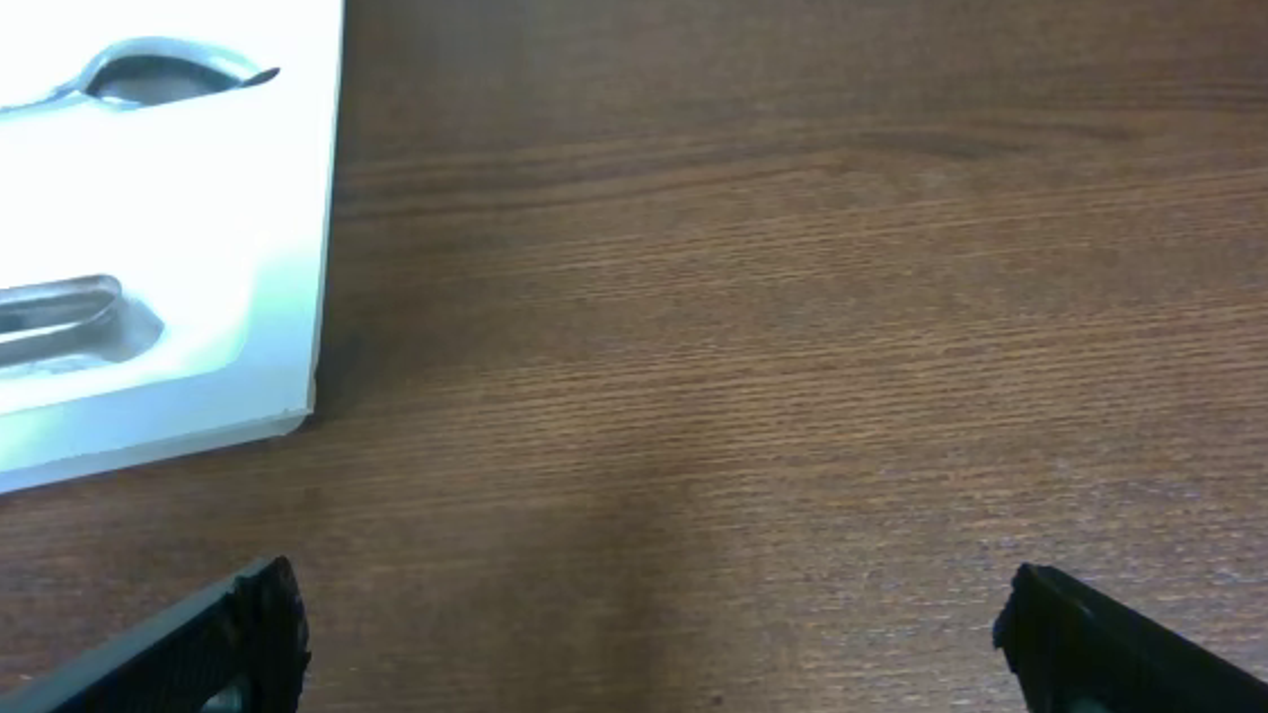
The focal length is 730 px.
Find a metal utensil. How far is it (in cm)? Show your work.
Location: (64, 319)
Endpoints: (42, 285), (50, 357)
Span in the image = √((50 − 42)² + (357 − 285)²) = 72 px
Real span ≈ 2.1 cm
Depth = focal length × real span / span in the image = 730 × 2.1 / 72 = 21.3 cm
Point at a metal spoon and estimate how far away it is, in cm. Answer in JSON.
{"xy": [145, 73], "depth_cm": 27.6}
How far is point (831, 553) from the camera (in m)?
0.184
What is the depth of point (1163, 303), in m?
0.213
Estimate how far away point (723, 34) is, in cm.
28.8
